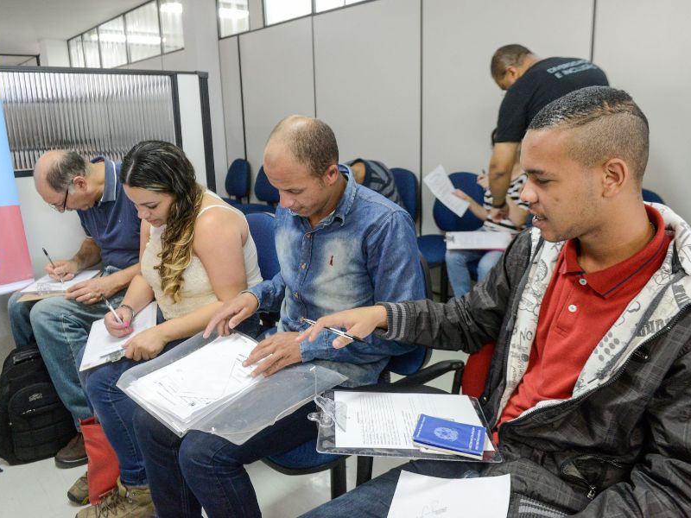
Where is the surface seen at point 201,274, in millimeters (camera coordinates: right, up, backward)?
(-489, -54, -1739)

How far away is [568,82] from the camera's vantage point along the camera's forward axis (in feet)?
7.73

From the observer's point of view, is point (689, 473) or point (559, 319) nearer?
point (689, 473)

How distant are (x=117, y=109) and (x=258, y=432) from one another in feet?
6.52

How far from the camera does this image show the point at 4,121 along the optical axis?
2088 mm

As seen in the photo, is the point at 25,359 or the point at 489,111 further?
the point at 489,111

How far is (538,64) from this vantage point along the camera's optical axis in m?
2.46

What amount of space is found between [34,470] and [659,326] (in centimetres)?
230

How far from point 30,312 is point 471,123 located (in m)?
2.74

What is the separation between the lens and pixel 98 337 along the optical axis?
1.75m

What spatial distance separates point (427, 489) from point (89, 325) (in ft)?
5.49

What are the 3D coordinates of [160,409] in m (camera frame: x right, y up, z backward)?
(-0.44, -0.35, -1.20)

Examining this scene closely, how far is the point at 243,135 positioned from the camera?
18.0 ft

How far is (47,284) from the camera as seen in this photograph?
7.31 ft

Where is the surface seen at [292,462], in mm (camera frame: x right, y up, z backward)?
(-130, -496, -1249)

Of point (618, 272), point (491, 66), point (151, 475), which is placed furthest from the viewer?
point (491, 66)

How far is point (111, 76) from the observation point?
2.46 m

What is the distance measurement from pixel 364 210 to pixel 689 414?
85 centimetres

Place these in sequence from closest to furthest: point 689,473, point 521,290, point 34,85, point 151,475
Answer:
point 689,473 → point 521,290 → point 151,475 → point 34,85

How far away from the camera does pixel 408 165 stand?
386 centimetres

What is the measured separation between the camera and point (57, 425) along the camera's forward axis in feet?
7.03

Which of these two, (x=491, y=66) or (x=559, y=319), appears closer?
(x=559, y=319)

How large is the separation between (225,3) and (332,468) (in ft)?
17.6
